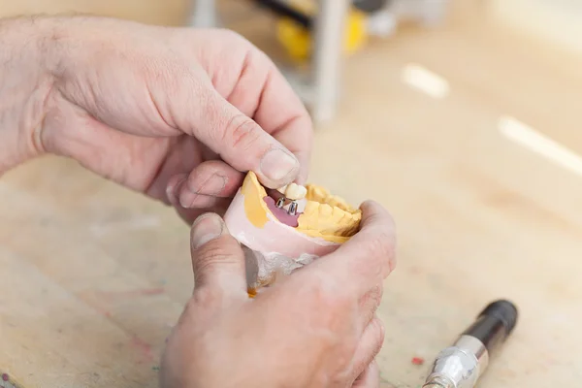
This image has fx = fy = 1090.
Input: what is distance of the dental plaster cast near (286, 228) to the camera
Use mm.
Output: The camera is 552 mm from the dental plaster cast near (286, 228).
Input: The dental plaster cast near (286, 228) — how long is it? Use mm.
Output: Around 66 mm, longest side.
